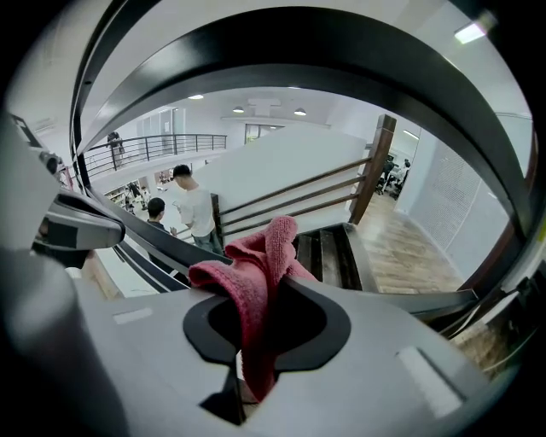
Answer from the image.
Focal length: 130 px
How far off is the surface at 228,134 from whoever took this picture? I'd say 6.383 meters.
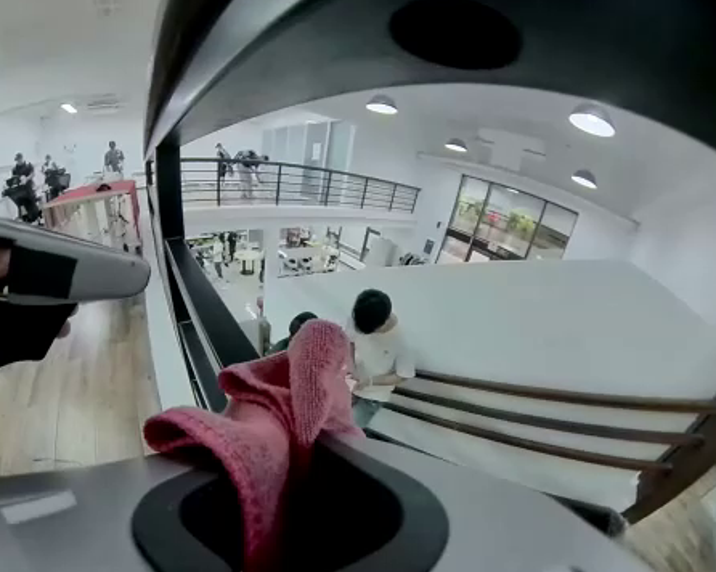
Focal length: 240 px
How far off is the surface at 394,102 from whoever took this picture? I'd say 3.330 meters.
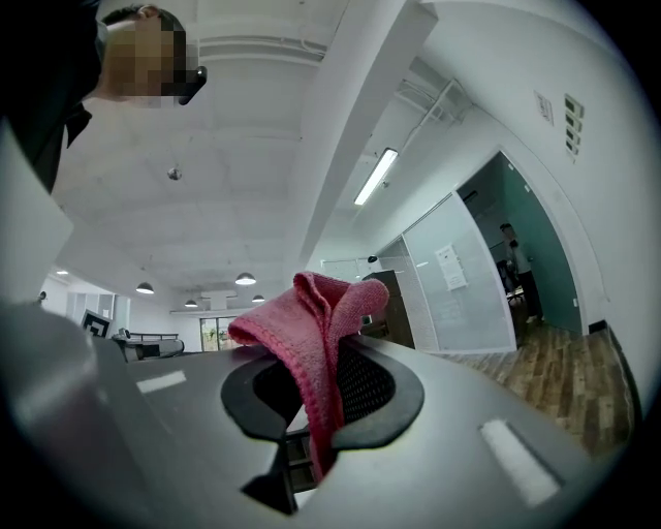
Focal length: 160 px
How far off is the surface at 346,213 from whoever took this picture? I'd say 3.800 meters.
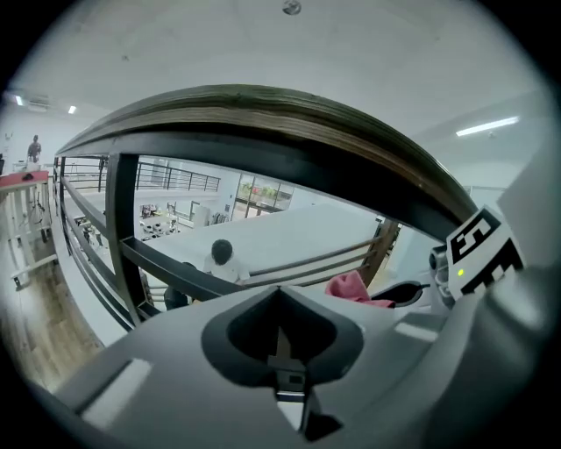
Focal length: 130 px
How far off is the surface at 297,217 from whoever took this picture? I'd say 1.500 meters.
